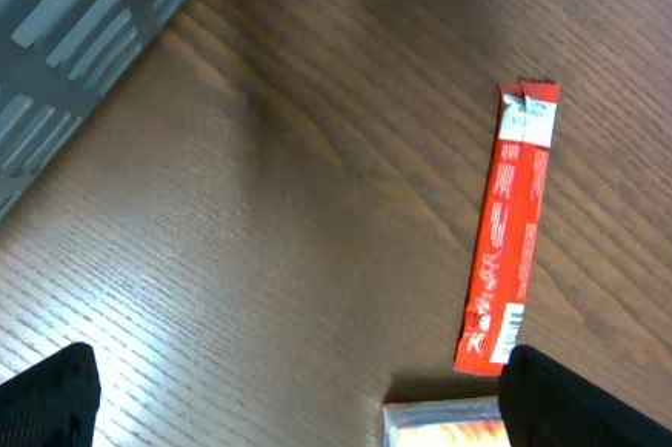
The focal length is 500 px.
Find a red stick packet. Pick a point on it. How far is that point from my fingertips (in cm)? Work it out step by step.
Where the fingertips would meet: pixel (290, 373), depth ≈ 9.5 cm
Red stick packet: pixel (529, 97), depth ≈ 26.1 cm
Forward = object depth - fingertip depth = 26.1 - 9.5 = 16.6 cm
Right of the fingertips ≈ 12.4 cm
Down from the fingertips ≈ -8.6 cm
Distance = √(forward² + right² + down²) = √(16.6² + 12.4² + (-8.6)²) = 22.4 cm
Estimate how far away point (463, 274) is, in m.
0.27
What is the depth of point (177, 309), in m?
0.24
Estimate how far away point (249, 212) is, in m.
0.25
